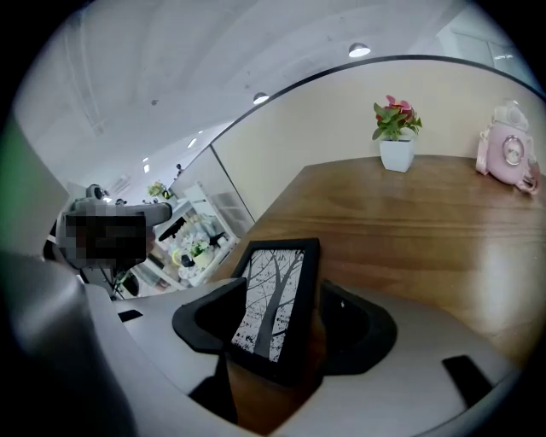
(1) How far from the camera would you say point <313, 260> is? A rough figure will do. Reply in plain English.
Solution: As far as I can tell, point <313, 260> is 14 cm from the camera.
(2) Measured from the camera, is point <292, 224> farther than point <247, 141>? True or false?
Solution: false
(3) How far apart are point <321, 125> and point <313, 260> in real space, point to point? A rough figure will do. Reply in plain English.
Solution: Measured in 3D, the distance from point <321, 125> to point <313, 260> is 38 cm.
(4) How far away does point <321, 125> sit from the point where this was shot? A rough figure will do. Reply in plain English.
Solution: The scene depth at point <321, 125> is 33 cm.
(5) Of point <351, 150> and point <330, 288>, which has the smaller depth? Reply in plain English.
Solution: Between point <351, 150> and point <330, 288>, the one more in the foreground is point <330, 288>.
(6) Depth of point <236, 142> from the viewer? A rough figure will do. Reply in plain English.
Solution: In this image, the depth of point <236, 142> is roughly 52 cm.
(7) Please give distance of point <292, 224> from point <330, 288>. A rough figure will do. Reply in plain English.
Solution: The direct distance between point <292, 224> and point <330, 288> works out to 15 cm.
